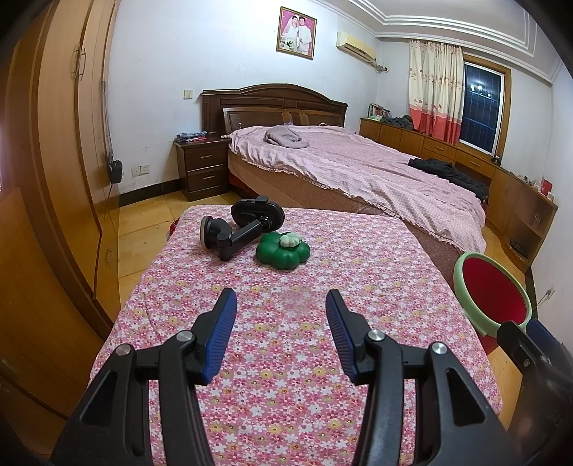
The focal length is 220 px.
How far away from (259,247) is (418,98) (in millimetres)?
3632

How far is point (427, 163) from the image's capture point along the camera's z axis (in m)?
1.453

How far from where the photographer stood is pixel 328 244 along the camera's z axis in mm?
442

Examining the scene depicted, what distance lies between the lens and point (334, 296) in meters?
0.109

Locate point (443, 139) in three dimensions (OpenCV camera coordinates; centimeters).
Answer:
(232.6, -141.8, 233.1)

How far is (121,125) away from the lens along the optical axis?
137.2cm

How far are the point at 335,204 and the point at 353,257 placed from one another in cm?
69.1

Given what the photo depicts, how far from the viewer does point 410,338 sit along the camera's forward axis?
0.254 metres

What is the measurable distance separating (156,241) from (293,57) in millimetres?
2472

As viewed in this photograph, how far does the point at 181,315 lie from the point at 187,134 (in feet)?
6.433

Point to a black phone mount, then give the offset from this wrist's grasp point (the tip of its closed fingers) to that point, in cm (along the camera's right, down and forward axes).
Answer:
(243, 237), offset (-7.1, -3.5, 25.7)

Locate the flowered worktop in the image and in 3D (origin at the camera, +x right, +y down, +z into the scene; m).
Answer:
[287,358], at (0.004, 0.146, 0.236)

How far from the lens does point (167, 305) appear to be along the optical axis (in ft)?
0.931

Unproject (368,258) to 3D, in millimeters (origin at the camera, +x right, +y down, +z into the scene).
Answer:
(167, 41, 410)

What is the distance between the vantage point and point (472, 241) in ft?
2.072

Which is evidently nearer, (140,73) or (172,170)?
(140,73)

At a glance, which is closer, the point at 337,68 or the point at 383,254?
the point at 383,254

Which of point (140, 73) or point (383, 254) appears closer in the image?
point (383, 254)

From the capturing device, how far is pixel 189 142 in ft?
5.445
